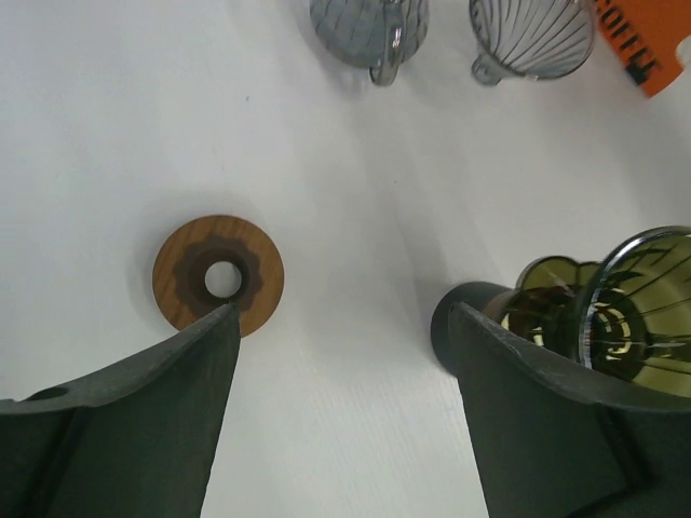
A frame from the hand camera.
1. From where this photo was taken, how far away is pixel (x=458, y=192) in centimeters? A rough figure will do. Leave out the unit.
39
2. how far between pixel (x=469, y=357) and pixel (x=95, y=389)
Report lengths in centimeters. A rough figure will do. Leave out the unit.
10
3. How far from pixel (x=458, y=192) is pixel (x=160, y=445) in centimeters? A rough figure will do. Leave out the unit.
35
